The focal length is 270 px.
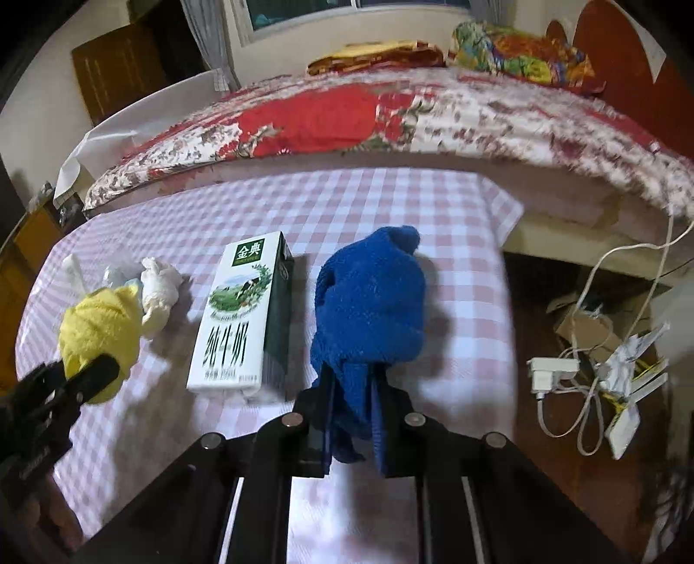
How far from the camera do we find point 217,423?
0.155m

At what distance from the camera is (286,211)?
11.43 inches

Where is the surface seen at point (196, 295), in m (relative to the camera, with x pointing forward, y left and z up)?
(0.236, 0.155, 0.004)

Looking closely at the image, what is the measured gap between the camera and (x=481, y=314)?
0.169 m

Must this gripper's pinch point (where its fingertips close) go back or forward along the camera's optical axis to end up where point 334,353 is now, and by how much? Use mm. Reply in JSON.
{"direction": "back", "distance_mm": 26}

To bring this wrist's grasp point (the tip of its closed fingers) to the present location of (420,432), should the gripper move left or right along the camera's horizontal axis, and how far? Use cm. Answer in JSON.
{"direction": "right", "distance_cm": 1.9}

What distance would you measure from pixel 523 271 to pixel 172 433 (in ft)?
2.931

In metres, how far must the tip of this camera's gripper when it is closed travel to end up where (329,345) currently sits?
0.030

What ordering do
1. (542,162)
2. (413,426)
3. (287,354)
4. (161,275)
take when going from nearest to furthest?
(413,426)
(287,354)
(161,275)
(542,162)

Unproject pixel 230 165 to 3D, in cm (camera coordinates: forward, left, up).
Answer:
(38.5, 20.7, 23.1)

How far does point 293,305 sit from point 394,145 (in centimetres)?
25.1

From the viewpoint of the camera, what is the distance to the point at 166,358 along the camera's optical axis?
196mm

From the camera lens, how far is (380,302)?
0.348ft

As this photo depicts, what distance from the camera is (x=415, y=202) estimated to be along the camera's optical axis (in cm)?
25.8

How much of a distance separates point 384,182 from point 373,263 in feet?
0.715

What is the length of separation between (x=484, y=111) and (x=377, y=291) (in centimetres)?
33.2

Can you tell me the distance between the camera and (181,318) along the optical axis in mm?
221

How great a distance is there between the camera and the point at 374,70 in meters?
0.585

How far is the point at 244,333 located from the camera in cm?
14.8

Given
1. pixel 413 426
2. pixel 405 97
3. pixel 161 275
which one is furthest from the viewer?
pixel 405 97

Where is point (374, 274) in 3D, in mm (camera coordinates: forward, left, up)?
(110, -10, 10)

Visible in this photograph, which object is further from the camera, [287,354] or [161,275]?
[161,275]

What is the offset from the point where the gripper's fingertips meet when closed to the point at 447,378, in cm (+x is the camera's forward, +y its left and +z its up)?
(1.9, -5.8, -1.1)

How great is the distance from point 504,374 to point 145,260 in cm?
32.9

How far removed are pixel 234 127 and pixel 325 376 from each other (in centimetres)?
47.6

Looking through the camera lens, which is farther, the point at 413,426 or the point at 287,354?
the point at 287,354

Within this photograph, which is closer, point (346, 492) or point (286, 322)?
point (346, 492)
